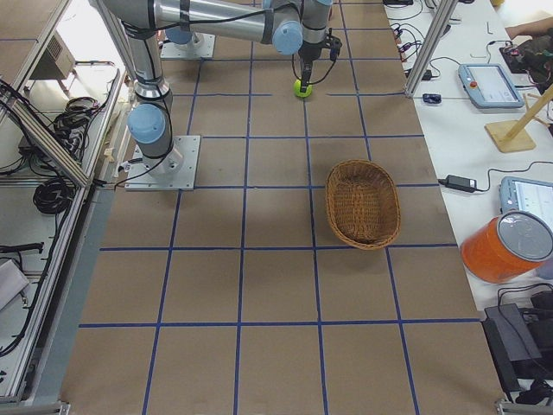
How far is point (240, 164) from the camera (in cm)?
123.4
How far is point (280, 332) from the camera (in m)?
0.934
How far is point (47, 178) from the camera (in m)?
1.966
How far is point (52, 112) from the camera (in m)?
2.279
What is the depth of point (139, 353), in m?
0.910
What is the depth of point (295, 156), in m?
1.255
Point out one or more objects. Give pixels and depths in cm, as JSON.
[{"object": "black power adapter", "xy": [460, 183], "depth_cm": 125.4}, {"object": "blue teach pendant", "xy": [486, 86], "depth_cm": 152.4}, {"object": "aluminium frame post", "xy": [442, 19], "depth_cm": 110.2}, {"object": "wooden stand", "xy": [510, 136], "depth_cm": 136.7}, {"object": "orange plastic bucket", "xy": [510, 245], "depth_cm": 92.2}, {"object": "woven wicker basket", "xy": [363, 201], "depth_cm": 112.9}]
